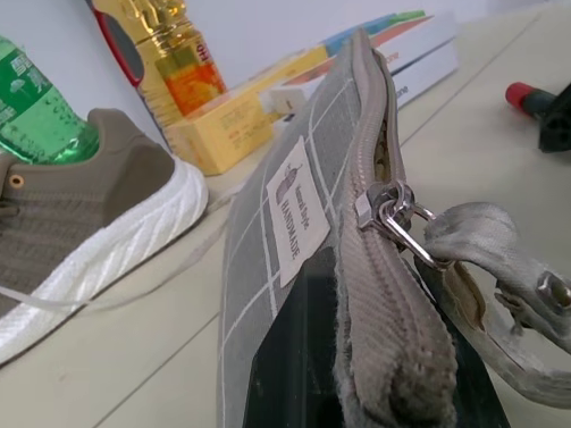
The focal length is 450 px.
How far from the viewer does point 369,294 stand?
62 millimetres

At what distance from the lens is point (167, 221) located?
0.348 metres

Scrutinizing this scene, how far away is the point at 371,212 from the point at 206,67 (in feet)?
1.681

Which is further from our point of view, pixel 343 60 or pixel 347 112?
pixel 343 60

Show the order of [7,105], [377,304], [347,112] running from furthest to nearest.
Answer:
[7,105] > [347,112] > [377,304]

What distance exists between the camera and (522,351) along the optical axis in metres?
0.080

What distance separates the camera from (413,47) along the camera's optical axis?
42.4 cm

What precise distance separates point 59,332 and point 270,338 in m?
0.292

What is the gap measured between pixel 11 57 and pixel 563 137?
0.342m

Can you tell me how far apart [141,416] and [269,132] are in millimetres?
350

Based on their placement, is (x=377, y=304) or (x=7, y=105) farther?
(x=7, y=105)

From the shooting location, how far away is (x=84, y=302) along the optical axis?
1.033 ft

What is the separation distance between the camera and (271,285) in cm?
12.6

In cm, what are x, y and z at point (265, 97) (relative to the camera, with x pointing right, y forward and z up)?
(-2.2, 48.3, 12.5)

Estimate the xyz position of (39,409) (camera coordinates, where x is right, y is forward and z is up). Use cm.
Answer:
(-13.2, 24.3, -10.5)

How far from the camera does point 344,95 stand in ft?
0.455

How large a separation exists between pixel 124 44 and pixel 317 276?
0.535 m

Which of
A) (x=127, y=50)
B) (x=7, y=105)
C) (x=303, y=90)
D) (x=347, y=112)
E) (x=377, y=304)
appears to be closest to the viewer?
(x=377, y=304)

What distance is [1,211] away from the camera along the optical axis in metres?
0.301

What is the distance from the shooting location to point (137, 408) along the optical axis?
20.9 centimetres

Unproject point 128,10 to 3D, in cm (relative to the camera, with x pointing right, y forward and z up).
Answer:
(-17.2, 50.2, 22.3)

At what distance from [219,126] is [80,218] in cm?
18.4

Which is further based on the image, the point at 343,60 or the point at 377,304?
the point at 343,60
